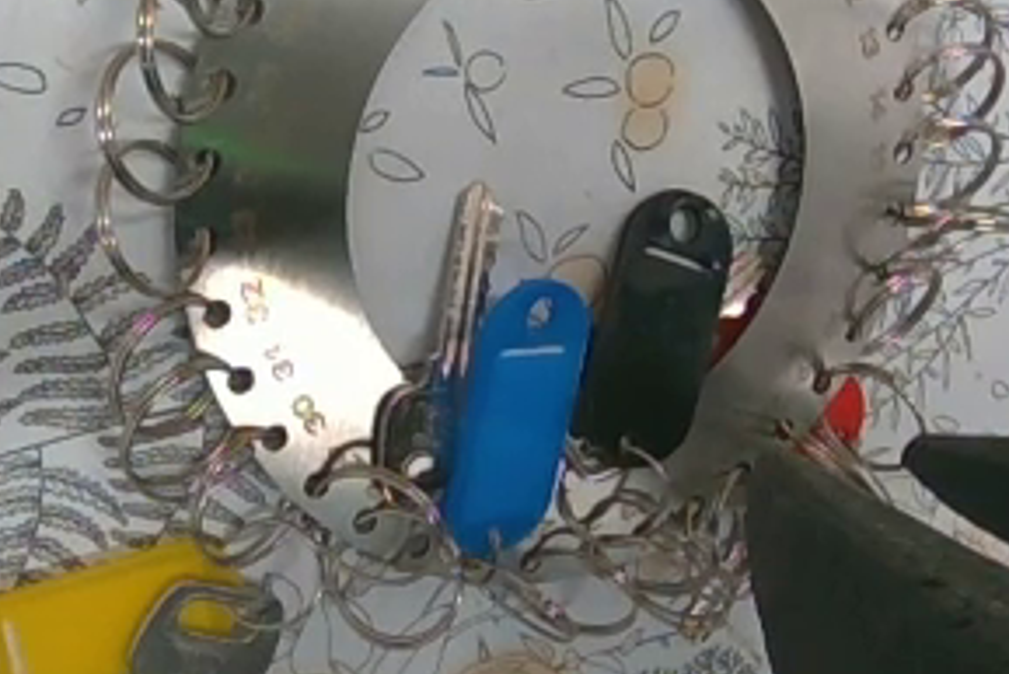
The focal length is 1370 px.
Input: To tow the yellow tag at x=43, y=640 farther from the blue key at x=525, y=368, which way should the robot drag it, right or left?
Output: left
Input: Scanning the image like a line of Arabic text, which would you come to first, the yellow tag at x=43, y=640 or the blue key at x=525, y=368?
Output: the blue key
